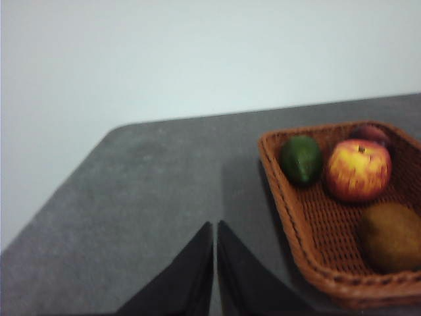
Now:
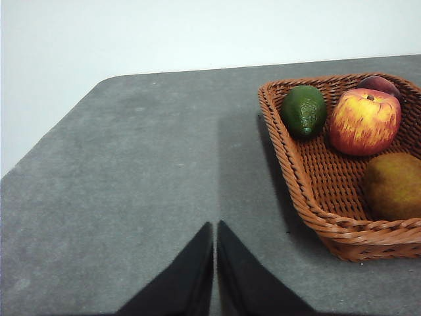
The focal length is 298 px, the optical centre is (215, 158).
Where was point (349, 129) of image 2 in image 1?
[344, 179]
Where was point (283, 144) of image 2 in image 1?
[282, 197]
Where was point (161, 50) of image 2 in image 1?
[166, 99]
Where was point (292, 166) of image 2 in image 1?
[291, 219]
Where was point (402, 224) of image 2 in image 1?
[394, 277]
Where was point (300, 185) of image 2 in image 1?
[299, 239]
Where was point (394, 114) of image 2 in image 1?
[384, 165]
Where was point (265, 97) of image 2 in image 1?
[264, 148]
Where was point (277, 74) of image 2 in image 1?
[276, 117]
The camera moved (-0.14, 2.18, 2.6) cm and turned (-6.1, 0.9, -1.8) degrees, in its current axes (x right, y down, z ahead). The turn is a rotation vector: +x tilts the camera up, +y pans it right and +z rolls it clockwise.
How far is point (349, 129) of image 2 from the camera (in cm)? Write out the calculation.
Match in image 1: (344, 179)
Lens distortion: small
With the camera's turn undone = (344, 179) rotated by (6.1, -0.9, 1.8) degrees = (338, 151)
Disparity in y = 151 − 129 = 22 px
Pixels from centre = 151 − 158 = -7 px
Depth = (focal length × move down − pixels from centre × move ahead) / disparity = (298 × 2.18 − (-7) × 2.6) / 22 = (649.64 − (-18.2)) / 22 = 667.84 / 22 = 30.4 cm
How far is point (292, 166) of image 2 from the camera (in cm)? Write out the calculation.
Match in image 1: (291, 219)
Lens distortion: small
With the camera's turn undone = (291, 219) rotated by (6.1, -0.9, 1.8) degrees = (283, 189)
Disparity in y = 189 − 166 = 23 px
Pixels from centre = 189 − 158 = 31 px
Depth = (focal length × move down − pixels from centre × move ahead) / disparity = (298 × 2.18 − 31 × 2.6) / 23 = (649.64 − 80.6) / 23 = 569.04 / 23 = 24.7 cm
